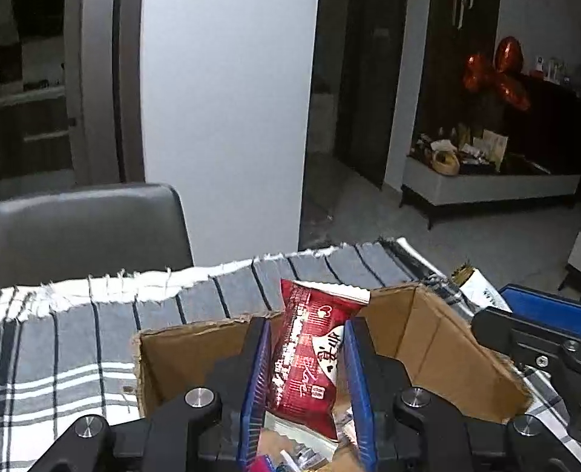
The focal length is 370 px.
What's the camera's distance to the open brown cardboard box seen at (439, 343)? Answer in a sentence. The camera's distance to the open brown cardboard box seen at (439, 343) comes out to 0.9 feet.
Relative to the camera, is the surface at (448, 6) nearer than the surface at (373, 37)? yep
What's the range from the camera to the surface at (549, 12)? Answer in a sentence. From where the picture was taken, the surface at (549, 12) is about 7.1 feet away.
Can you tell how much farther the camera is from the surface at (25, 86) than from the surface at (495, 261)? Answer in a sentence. The distance from the camera to the surface at (25, 86) exceeds that to the surface at (495, 261) by 1.7 feet.
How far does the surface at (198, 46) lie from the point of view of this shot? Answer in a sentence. The camera sees the surface at (198, 46) at a depth of 3.5 feet.
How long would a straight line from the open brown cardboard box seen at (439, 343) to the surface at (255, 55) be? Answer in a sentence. The actual distance between the open brown cardboard box seen at (439, 343) and the surface at (255, 55) is close to 3.7 feet.
